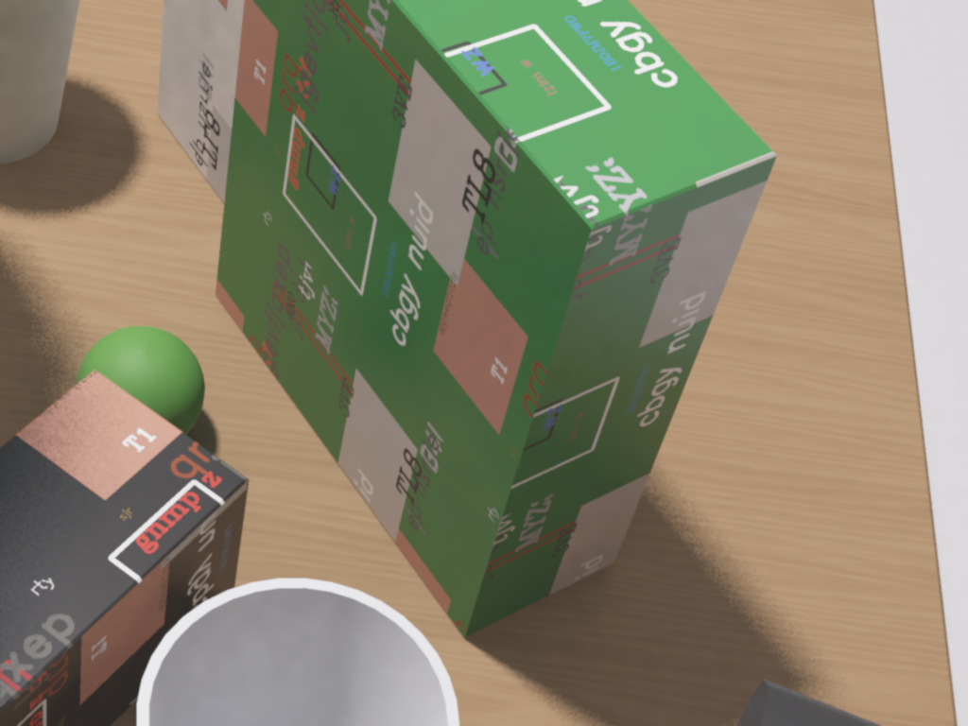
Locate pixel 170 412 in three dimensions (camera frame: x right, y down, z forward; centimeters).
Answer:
(-10.3, 1.6, 64.0)

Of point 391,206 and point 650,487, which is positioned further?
point 650,487

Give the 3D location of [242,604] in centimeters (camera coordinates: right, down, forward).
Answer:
(-6.6, 6.6, 53.6)

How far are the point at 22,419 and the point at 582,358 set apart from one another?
224 mm

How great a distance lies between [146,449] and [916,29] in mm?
1533

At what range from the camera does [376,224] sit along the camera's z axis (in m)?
0.587

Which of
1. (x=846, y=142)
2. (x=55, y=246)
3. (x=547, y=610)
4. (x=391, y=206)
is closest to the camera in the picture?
(x=391, y=206)

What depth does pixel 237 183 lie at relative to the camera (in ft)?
2.174

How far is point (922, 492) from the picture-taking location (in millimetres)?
713

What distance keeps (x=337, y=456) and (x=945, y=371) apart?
1097mm

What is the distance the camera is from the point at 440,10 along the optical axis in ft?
1.745

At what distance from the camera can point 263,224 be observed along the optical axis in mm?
657

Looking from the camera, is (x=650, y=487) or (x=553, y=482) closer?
(x=553, y=482)

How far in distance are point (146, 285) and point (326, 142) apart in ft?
0.473

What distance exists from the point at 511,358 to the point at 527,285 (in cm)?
2.9

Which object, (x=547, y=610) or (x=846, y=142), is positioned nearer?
(x=547, y=610)

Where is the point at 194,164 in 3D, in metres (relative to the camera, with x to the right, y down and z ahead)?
(-0.112, -0.077, 0.755)

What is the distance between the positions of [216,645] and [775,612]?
0.708 ft

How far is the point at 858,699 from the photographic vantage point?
0.652m

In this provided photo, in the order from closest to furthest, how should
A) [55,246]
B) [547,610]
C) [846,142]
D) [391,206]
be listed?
[391,206] → [547,610] → [55,246] → [846,142]

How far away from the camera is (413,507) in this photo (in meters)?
0.637

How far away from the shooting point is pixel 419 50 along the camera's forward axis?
530 millimetres

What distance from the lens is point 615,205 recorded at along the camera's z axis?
1.627ft
